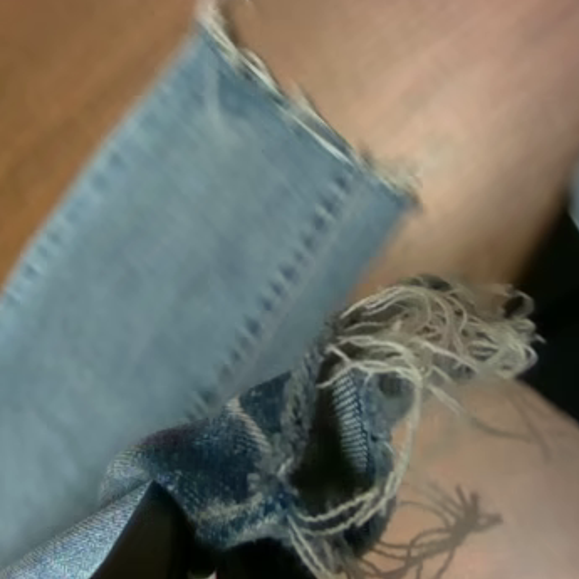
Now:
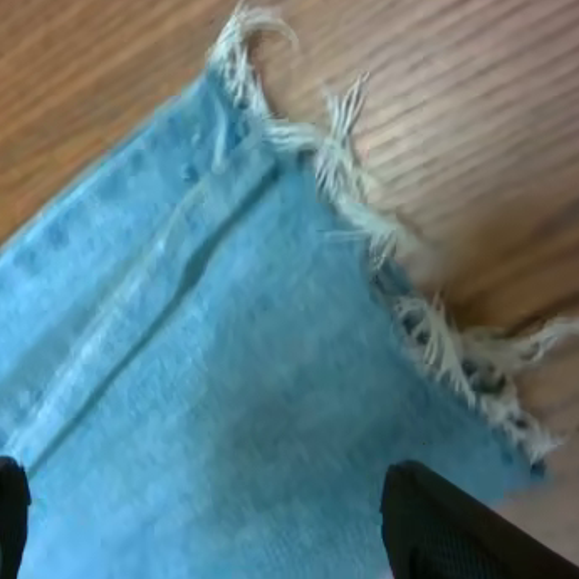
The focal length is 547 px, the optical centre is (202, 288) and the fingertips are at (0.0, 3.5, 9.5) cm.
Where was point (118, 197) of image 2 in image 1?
[152, 124]
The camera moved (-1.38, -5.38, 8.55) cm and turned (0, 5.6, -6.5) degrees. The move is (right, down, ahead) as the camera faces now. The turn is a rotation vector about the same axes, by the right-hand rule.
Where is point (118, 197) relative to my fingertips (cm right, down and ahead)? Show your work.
In image 1: (152, 124)
Lens distortion: small
With the camera's turn undone = (152, 124) rotated by (0, -5.6, 6.5) degrees = (117, 114)
Shift in y = 114 - 197 = -83 px
Pixels from centre = 114 - 288 = -174 px
Depth = (focal length × move down - pixels from centre × move ahead) / shift = (547 × (-5.38) - (-174) × 8.55) / (-83) = (-2942.86 - (-1487.7)) / (-83) = -1455.16 / (-83) = 17.5 cm
Right of the camera = (x - centre x) × depth / focal length = (118 - 202) × 17.5 / 547 = -2.7 cm
Down from the camera = (y - centre y) × depth / focal length = (197 - 288) × 17.5 / 547 = -2.9 cm
Offset = (right, down, depth) - fingertips = (-2.7, -2.9, 17.5) - (0.0, 3.5, 9.5) = (-2.7, -6.4, 8.0) cm
Between the fingers? no
